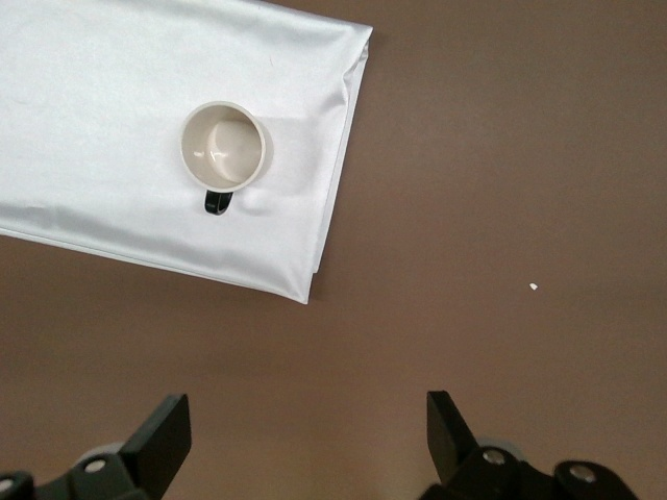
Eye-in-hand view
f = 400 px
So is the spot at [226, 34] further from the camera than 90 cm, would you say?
no
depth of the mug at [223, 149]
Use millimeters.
Close to 515 mm.
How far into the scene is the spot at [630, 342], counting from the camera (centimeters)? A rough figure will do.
It's roughly 56 cm from the lens.
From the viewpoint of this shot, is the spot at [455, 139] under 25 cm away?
no
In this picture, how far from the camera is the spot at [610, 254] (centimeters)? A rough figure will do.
About 53 cm.
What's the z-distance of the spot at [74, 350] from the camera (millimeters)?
Approximately 575 mm.
